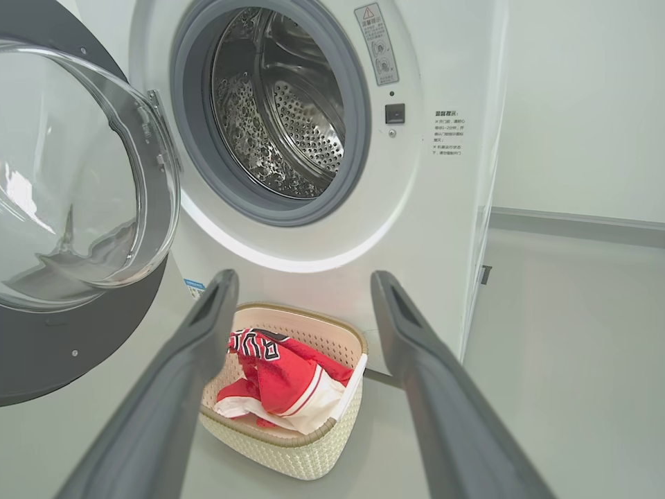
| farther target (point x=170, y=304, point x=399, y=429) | Point x=170, y=304. |
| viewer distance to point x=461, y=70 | 31 cm. |
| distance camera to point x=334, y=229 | 49 cm. |
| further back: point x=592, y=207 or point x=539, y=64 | Point x=592, y=207. |
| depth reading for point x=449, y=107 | 33 cm. |
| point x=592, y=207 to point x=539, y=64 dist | 36 cm. |
